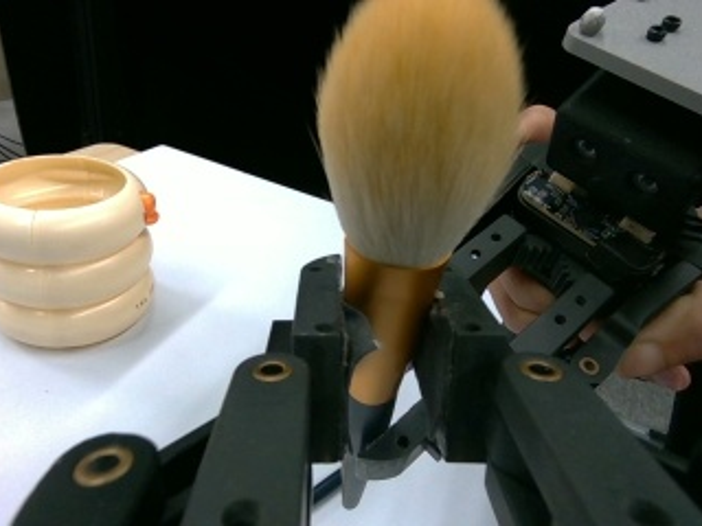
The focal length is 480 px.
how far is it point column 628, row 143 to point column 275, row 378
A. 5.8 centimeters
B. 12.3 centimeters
B
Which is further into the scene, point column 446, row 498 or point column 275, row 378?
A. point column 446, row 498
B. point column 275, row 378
A
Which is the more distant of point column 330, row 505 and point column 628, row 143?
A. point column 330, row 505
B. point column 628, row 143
A
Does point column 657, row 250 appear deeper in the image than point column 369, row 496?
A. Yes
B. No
B
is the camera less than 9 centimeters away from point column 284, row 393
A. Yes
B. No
A
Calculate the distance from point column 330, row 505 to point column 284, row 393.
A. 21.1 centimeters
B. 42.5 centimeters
A
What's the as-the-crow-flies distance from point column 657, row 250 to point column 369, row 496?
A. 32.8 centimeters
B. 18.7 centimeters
B
